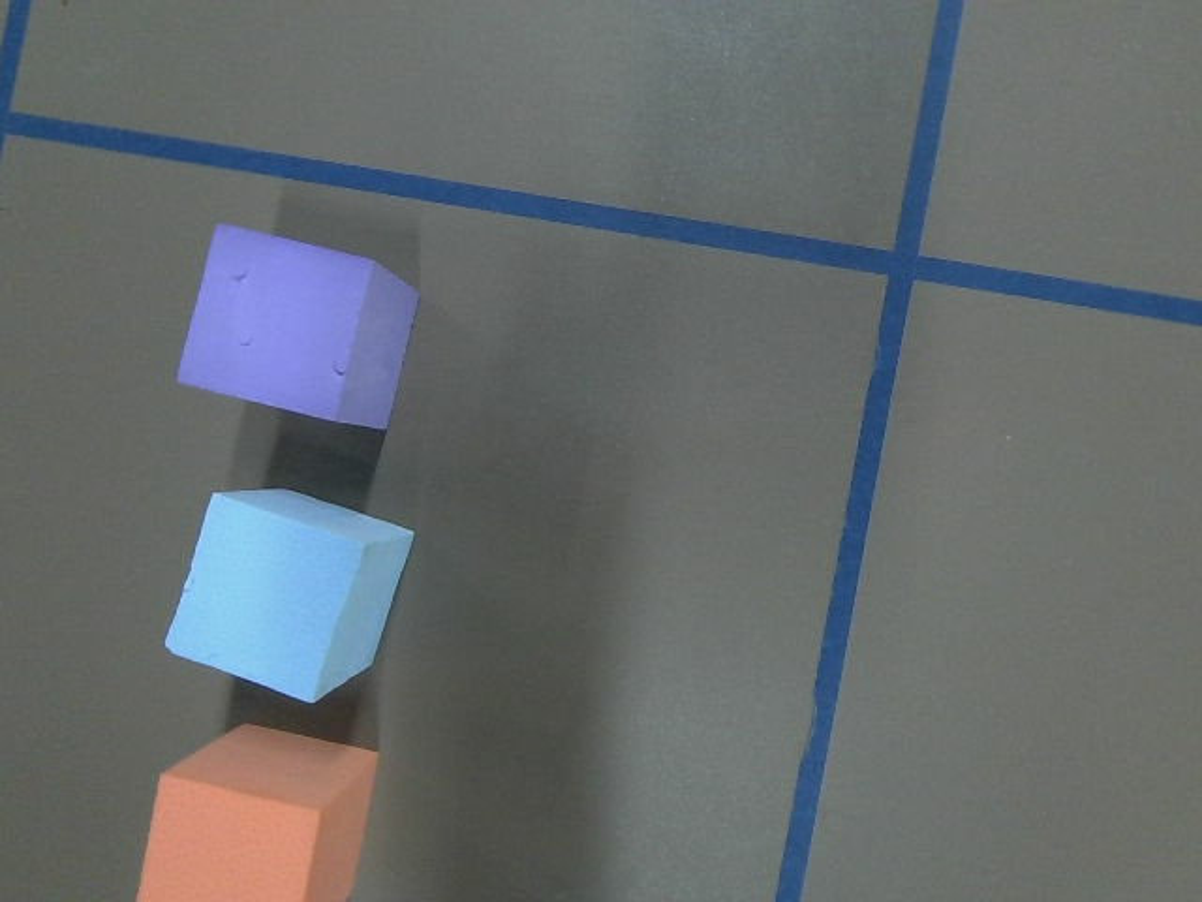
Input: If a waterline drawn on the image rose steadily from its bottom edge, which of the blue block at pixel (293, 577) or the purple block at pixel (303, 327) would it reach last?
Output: the purple block
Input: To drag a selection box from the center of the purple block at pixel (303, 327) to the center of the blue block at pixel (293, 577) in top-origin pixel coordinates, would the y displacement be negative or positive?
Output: positive
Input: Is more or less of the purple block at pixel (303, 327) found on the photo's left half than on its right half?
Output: more
